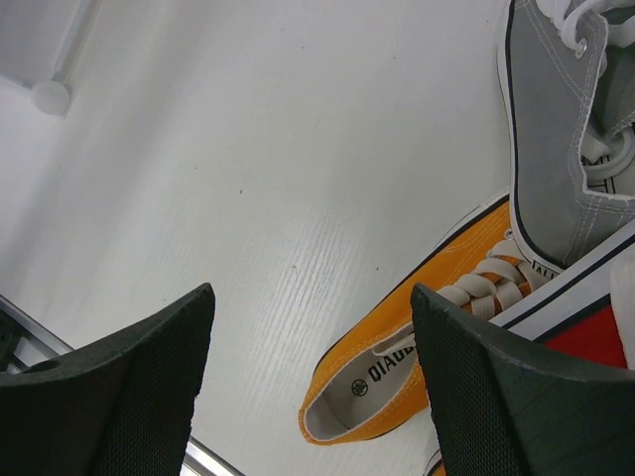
If the orange shoe at (367, 389) is towed to the right on screen, is it being pulled toward the grey shoe at (568, 84)?
Answer:
yes
Does nudging the orange shoe at (367, 389) toward the right edge of the picture mean closing in on the grey shoe at (568, 84) sideways?
Answer:
yes
